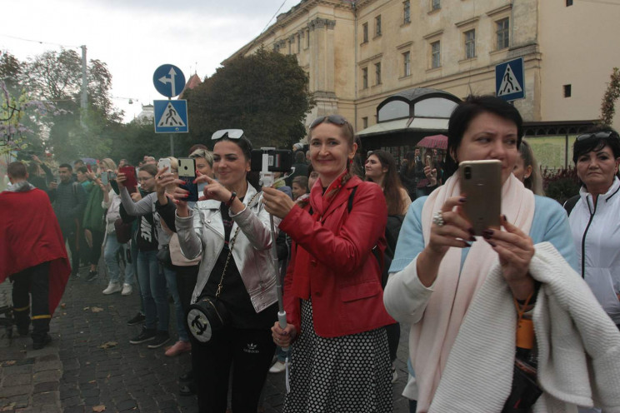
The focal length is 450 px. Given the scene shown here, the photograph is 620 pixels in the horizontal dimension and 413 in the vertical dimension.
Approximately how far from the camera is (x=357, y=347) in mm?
2232

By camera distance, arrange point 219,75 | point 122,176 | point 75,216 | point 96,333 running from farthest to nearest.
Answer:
1. point 219,75
2. point 75,216
3. point 96,333
4. point 122,176

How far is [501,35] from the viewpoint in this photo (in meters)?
28.8

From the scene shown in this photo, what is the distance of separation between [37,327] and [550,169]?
1341 centimetres

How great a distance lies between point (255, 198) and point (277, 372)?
2.53 m

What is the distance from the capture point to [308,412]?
87.7 inches

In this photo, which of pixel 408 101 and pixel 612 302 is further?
pixel 408 101

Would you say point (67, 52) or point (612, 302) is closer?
point (612, 302)

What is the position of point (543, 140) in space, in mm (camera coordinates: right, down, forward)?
(7116, -2017, 13828)

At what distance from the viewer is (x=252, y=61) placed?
31.7 meters

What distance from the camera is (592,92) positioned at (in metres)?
23.2

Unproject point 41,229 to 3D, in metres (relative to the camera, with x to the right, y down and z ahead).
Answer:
(-3.34, 0.29, 5.65)

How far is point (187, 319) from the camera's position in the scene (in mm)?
2676

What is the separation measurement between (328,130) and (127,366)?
382 centimetres

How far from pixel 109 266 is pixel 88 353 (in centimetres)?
300

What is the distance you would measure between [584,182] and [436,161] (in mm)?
9708

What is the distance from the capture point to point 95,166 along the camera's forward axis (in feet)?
55.6

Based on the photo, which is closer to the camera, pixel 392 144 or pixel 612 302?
pixel 612 302

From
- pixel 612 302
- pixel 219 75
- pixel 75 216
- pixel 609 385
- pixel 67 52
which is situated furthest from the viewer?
pixel 67 52

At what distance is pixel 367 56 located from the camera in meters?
42.6

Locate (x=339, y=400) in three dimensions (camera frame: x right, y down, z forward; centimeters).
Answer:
(14, 95, 222)

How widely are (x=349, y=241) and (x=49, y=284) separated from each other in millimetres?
5027

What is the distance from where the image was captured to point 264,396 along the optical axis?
415 cm
